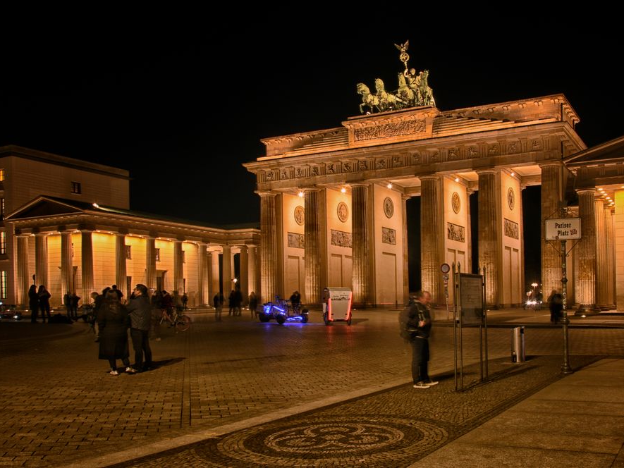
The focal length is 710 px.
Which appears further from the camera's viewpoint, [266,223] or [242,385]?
[266,223]

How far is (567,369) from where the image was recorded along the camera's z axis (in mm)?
13957

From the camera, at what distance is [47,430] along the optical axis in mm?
9508

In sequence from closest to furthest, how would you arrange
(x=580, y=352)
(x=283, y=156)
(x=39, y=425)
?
(x=39, y=425), (x=580, y=352), (x=283, y=156)

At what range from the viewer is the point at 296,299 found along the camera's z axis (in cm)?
4144

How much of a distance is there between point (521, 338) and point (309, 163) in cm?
4264

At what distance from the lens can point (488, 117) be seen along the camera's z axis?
50.8 m

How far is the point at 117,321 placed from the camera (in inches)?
603

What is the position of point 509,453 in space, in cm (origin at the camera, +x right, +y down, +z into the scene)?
(208, 231, 741)

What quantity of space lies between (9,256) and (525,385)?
210ft

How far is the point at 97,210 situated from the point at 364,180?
22847 mm

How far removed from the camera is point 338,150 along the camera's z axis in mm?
56436

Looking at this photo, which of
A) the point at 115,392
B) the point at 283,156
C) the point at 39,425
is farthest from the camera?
the point at 283,156

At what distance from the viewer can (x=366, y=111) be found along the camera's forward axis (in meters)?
57.2

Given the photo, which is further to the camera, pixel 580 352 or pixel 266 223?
pixel 266 223

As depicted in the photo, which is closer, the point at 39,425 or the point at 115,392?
the point at 39,425

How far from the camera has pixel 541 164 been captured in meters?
47.8

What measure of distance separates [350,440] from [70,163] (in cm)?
7219

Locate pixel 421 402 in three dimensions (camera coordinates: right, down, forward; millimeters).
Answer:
(1716, 2639, 11075)

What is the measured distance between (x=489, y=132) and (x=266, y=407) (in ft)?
137

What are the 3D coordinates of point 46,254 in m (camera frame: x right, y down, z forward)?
(-23.44, 1.84, 63.11)

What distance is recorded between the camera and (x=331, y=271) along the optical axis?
59.2 metres

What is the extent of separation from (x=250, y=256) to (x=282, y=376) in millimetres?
62807
